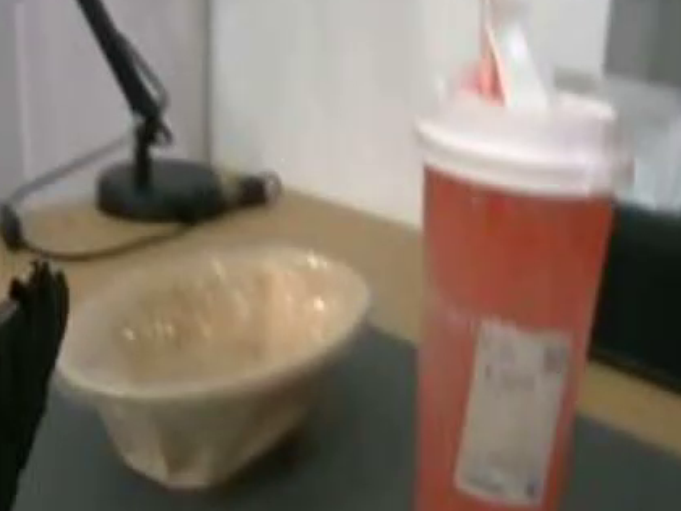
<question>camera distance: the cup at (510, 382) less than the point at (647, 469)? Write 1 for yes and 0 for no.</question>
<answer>1</answer>
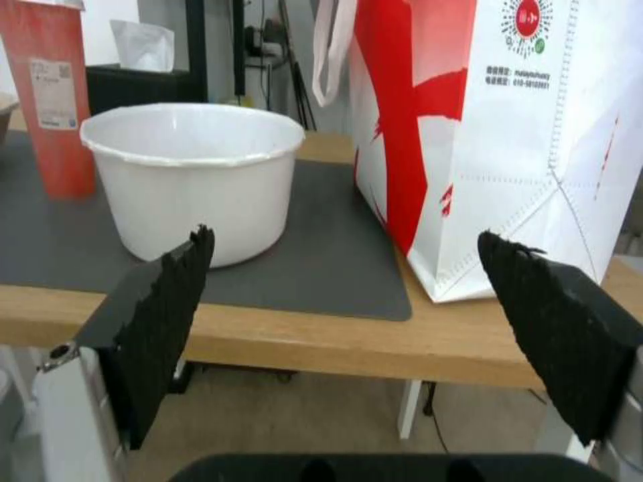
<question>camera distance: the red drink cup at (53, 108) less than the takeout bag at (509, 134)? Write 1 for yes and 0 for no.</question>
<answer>0</answer>
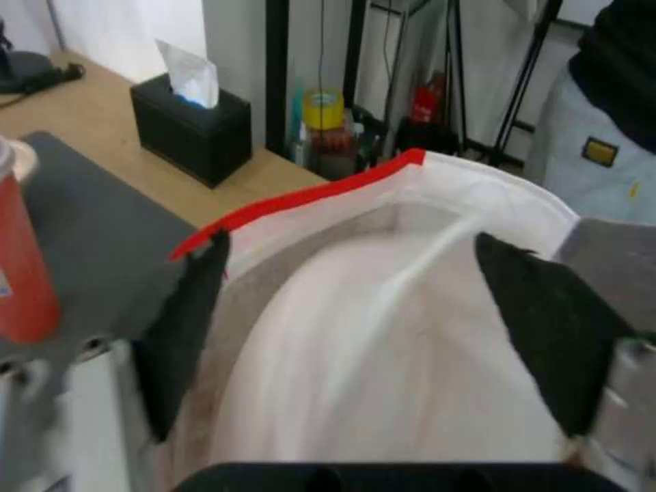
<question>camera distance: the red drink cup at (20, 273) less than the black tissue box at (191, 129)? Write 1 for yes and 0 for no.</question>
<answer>1</answer>
